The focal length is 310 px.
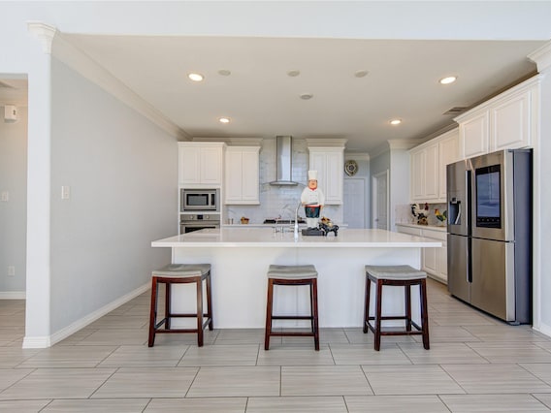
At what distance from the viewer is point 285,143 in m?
5.74

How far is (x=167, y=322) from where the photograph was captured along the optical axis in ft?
9.03

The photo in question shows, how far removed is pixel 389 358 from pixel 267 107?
3.23 metres

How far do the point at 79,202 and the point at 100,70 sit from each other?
133cm

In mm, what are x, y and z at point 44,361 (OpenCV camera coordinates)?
(-1668, 1118, 2286)

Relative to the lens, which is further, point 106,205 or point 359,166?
point 359,166

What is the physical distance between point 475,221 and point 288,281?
2.26 metres

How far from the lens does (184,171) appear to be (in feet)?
17.9

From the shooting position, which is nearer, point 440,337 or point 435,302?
point 440,337

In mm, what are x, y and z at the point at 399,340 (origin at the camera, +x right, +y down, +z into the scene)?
(1049, 1137, 2570)

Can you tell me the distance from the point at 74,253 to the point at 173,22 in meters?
2.16

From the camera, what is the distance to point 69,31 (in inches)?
98.6

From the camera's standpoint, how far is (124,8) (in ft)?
8.14

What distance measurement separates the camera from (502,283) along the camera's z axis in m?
2.85

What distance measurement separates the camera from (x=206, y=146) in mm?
5422

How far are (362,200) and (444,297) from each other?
3470 millimetres

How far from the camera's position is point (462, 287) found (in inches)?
138

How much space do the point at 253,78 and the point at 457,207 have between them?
2814 millimetres

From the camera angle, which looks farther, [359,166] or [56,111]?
[359,166]

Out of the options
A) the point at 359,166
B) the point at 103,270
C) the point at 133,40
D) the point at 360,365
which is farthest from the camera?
the point at 359,166

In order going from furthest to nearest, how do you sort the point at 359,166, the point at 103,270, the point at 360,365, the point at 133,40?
the point at 359,166 → the point at 103,270 → the point at 133,40 → the point at 360,365

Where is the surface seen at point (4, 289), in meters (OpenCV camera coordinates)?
(-3.32, 1.02, 3.90)

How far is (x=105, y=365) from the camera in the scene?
2200mm
